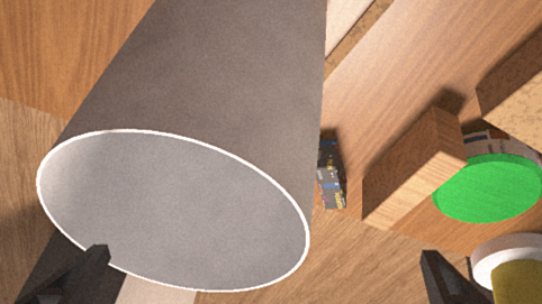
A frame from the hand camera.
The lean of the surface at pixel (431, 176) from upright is 90 deg.
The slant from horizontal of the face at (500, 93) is 90 deg.
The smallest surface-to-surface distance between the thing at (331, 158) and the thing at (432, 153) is 14 mm.
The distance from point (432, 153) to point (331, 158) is 81 mm.
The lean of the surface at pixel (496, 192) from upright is 90 deg.
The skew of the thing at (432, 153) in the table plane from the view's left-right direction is 67 deg.
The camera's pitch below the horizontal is 43 deg.
